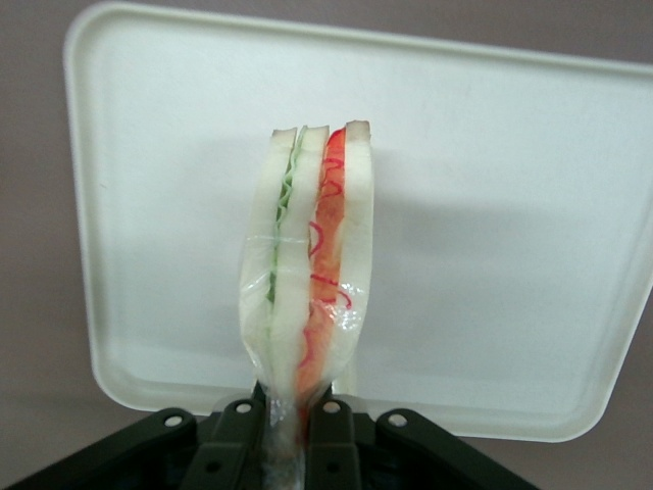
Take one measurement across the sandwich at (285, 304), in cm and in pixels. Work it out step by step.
Actual size ≈ 4.3 cm
Edge pixels: (239, 303), (367, 306)
Size in the image = √((367 − 239)² + (306 − 303)²) = 128 px
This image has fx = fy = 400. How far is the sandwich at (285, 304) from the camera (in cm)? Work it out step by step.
Depth = focal length × actual size / size in the image = 400 × 4.3 / 128 = 13.4 cm
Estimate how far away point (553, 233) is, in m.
0.264
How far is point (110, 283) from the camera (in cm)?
27.3
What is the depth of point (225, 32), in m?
0.227
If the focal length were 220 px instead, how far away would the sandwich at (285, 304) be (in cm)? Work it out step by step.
Depth = focal length × actual size / size in the image = 220 × 4.3 / 128 = 7.4 cm
